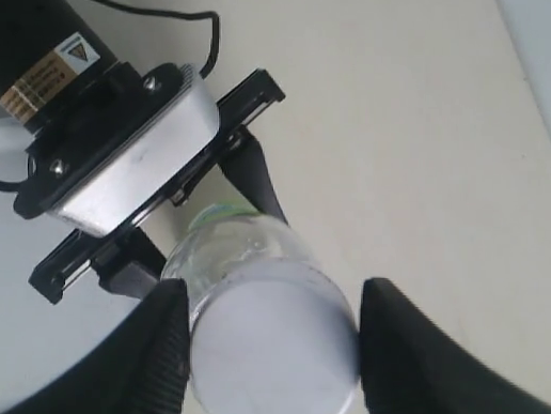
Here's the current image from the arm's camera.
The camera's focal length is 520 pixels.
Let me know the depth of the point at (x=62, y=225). From the lens, the point at (x=62, y=225) is about 34.0 centimetres away.
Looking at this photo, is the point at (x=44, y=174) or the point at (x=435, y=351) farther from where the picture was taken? Of the point at (x=44, y=174) and the point at (x=435, y=351), the more remote from the camera is the point at (x=44, y=174).
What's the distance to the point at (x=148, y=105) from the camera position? The camera is separated from the point at (x=148, y=105) by 18.9 centimetres.
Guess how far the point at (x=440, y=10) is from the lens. The camera sees the point at (x=440, y=10) at a depth of 40.6 centimetres.
